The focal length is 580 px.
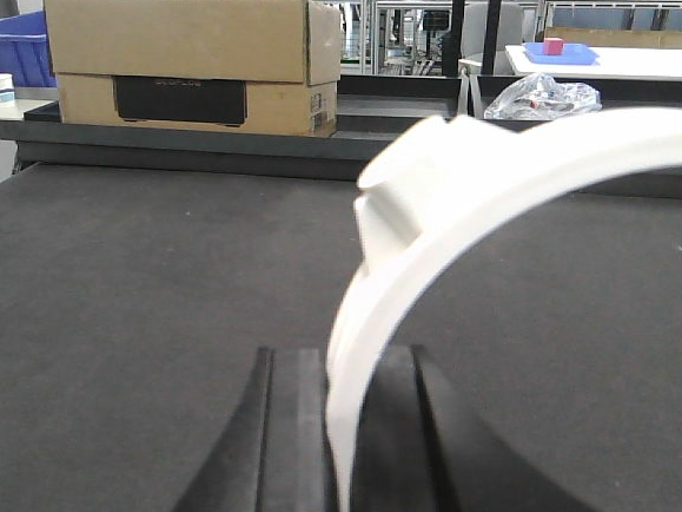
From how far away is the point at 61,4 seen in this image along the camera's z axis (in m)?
0.963

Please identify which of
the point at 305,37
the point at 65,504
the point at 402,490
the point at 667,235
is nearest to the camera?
the point at 402,490

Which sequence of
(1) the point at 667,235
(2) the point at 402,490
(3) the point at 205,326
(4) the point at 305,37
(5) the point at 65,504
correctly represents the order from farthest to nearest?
(4) the point at 305,37 → (1) the point at 667,235 → (3) the point at 205,326 → (5) the point at 65,504 → (2) the point at 402,490

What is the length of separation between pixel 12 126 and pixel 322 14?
23.32 inches

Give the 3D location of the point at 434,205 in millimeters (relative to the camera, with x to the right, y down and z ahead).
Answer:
(14, -8, 88)

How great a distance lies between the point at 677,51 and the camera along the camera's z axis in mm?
2095

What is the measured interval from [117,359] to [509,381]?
1.250 feet

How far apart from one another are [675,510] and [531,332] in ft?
0.718

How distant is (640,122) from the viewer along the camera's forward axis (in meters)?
0.085

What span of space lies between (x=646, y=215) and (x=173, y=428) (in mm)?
715

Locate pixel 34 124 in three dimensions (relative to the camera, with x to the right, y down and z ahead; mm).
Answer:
(-546, -235, 1040)

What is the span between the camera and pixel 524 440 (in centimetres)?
49.0

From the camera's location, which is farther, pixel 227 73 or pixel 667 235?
pixel 227 73

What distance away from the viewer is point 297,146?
38.18 inches

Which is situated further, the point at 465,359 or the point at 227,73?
the point at 227,73

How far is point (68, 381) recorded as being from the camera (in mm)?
560

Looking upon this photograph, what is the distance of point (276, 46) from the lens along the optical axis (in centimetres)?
93.4

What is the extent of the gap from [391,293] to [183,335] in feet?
1.863

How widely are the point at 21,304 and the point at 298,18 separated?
57.5 cm

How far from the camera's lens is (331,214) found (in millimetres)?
881

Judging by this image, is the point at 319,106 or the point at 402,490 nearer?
the point at 402,490

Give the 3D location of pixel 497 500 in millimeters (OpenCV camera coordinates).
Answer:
(19, 29, 71)

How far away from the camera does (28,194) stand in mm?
972
